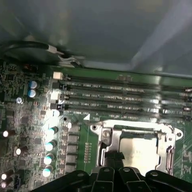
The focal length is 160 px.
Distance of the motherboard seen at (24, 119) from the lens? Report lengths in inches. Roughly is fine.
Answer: That's 7 in.
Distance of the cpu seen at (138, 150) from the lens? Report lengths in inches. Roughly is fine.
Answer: That's 6 in.
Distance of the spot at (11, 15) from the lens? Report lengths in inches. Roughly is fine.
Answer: That's 3 in.
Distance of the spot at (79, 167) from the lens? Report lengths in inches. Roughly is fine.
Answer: That's 7 in.
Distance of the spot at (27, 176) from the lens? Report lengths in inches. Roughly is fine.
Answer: That's 7 in.
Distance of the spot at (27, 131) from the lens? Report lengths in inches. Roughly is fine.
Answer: That's 7 in.
